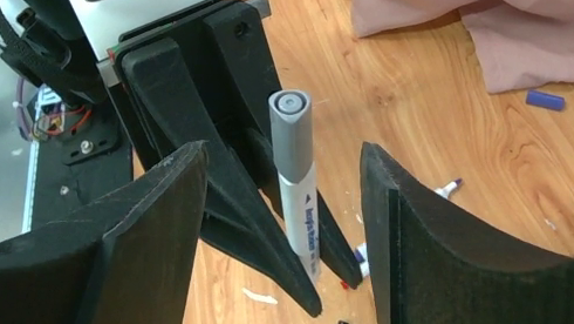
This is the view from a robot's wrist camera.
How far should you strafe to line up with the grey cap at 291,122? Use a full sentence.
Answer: The side offset from the fingertips to the grey cap at 291,122 works out to 0.003 meters to the right.
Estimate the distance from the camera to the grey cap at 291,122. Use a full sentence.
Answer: The estimated depth of the grey cap at 291,122 from the camera is 0.140 meters.
